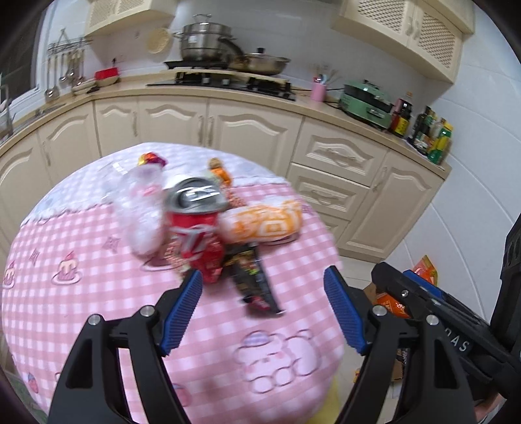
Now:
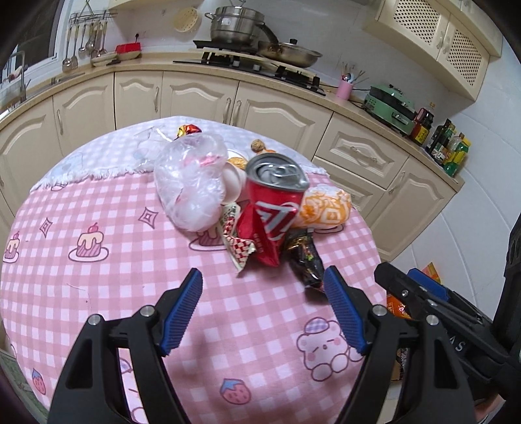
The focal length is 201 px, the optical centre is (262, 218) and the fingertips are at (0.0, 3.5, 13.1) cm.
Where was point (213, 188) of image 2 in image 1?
[152, 215]
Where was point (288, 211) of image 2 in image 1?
[197, 233]
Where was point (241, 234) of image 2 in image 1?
[181, 255]
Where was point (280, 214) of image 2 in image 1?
[189, 236]
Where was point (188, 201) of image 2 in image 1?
[136, 228]
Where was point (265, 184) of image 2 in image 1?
[180, 210]
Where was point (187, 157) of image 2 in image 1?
[134, 188]
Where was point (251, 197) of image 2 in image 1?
[169, 223]
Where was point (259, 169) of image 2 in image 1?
[181, 195]
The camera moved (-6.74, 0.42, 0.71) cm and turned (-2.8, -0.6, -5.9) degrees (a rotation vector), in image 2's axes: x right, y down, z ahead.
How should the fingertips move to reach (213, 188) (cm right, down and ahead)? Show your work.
Match in image 1: (152, 215)
Lens distortion: too large to triangulate
Depth by eye ≈ 18.3 cm
Right of the camera ≈ -4.6 cm
Down from the camera ≈ -2.8 cm
From the fingertips = (right, down, depth) - fingertips = (-4.6, -2.8, 18.3) - (0.0, 3.5, 13.1) = (-4.6, -6.3, 5.2) cm
Between the fingers? no
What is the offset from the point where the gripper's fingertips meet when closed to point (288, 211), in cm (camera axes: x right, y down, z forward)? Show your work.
Match in image 1: (197, 233)
Lens distortion: small
With the camera's turn undone = (197, 233) rotated by (2.8, 0.6, 5.9) degrees = (199, 217)
Parallax in x = 199 - 288 = -89 px
Pixels from centre = 199 - 262 = -63 px
Depth = (focal length * move right - pixels from centre * move ahead) / parallax = (201 * (-6.74) - (-63) * 0.71) / (-89) = (-1354.74 - (-44.73)) / (-89) = -1310.01 / (-89) = 14.7 cm
Right of the camera = (x - centre x) * depth / focal length = (288 - 262) * 14.7 / 201 = 1.9 cm
Down from the camera = (y - centre y) * depth / focal length = (211 - 218) * 14.7 / 201 = -0.5 cm
From the fingertips = (right, down, depth) - fingertips = (1.9, -0.5, 14.7) - (0.0, 3.5, 13.1) = (1.9, -4.0, 1.6) cm
Between the fingers? no
